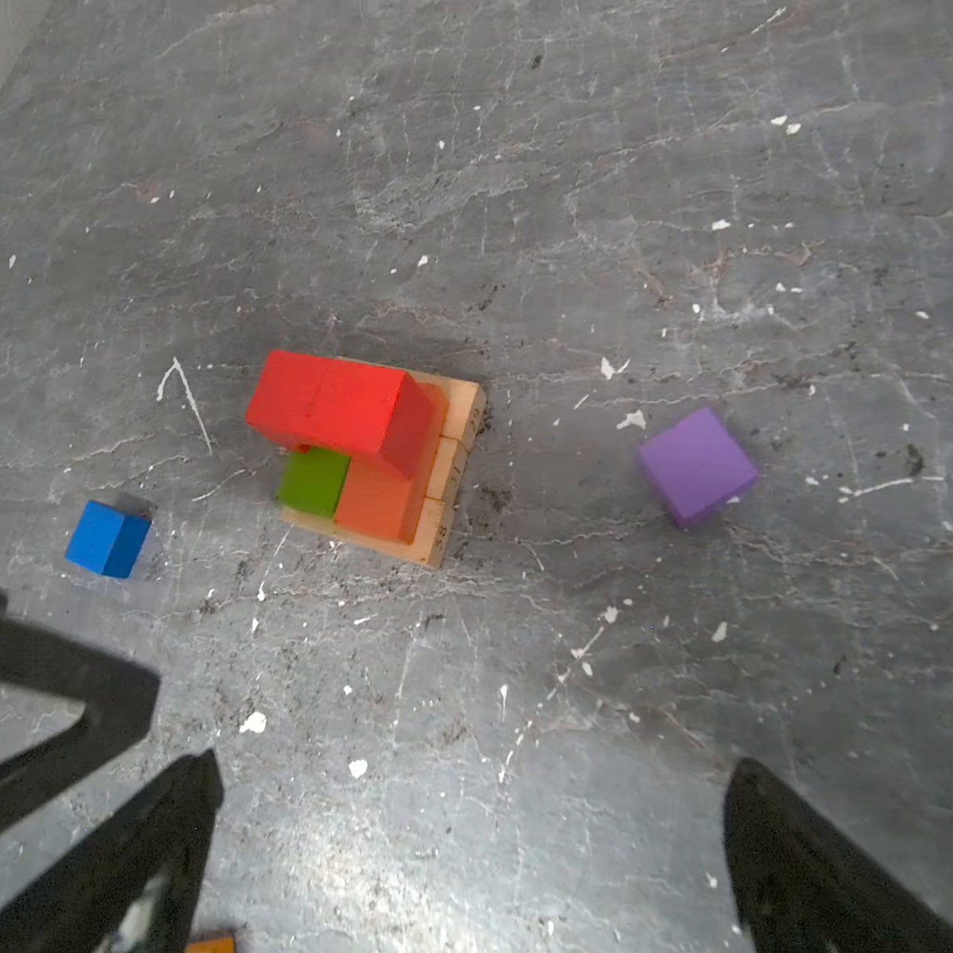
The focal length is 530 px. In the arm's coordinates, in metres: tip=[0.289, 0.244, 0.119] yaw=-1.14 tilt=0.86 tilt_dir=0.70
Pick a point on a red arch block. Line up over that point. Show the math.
Red arch block: at (356, 408)
Where the gripper would land: (554, 732)
Gap right in the picture ≈ -0.053 m
Gap up in the picture ≈ 0.099 m
Picture right, in the arm's axes = (cos(yaw), sin(yaw)) = (cos(-1.14), sin(-1.14)) = (0.418, -0.909)
Picture up, in the arm's axes = (-sin(yaw), cos(yaw)) = (0.909, 0.418)
Move = gap right * picture right + gap up * picture up = -0.053 * (0.418, -0.909) + 0.099 * (0.909, 0.418) = (0.068, 0.090) m
New position = tip + move = (0.289, 0.244) + (0.068, 0.090) = (0.357, 0.334) m
Distance to move = sqrt(0.068^2 + 0.090^2) = 0.113 m
Lined up before moving (within 0.02 m)? 0.113 >= 0.02, so no
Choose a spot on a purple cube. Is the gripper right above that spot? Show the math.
Purple cube: at (695, 461)
Where the gripper would land: (554, 732)
Gap right in the picture ≈ 0.058 m
Gap up in the picture ≈ 0.083 m
Picture right, in the arm's axes = (cos(yaw), sin(yaw)) = (cos(-1.14), sin(-1.14)) = (0.418, -0.909)
Picture up, in the arm's axes = (-sin(yaw), cos(yaw)) = (0.909, 0.418)
Move = gap right * picture right + gap up * picture up = 0.058 * (0.418, -0.909) + 0.083 * (0.909, 0.418) = (0.100, -0.018) m
New position = tip + move = (0.289, 0.244) + (0.100, -0.018) = (0.389, 0.226) m
Distance to move = sqrt(0.100^2 + (-0.018)^2) = 0.102 m
Lined up (within 0.02 m)? 0.102 >= 0.02, so no
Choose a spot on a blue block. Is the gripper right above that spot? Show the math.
Blue block: at (107, 538)
Where the gripper would land: (554, 732)
Gap right in the picture ≈ -0.211 m
Gap up in the picture ≈ 0.079 m
Picture right, in the arm's axes = (cos(yaw), sin(yaw)) = (cos(-1.14), sin(-1.14)) = (0.418, -0.909)
Picture up, in the arm's axes = (-sin(yaw), cos(yaw)) = (0.909, 0.418)
Move = gap right * picture right + gap up * picture up = -0.211 * (0.418, -0.909) + 0.079 * (0.909, 0.418) = (-0.016, 0.225) m
New position = tip + move = (0.289, 0.244) + (-0.016, 0.225) = (0.273, 0.469) m
Distance to move = sqrt((-0.016)^2 + 0.225^2) = 0.226 m
Lined up (within 0.02 m)? 0.226 >= 0.02, so no
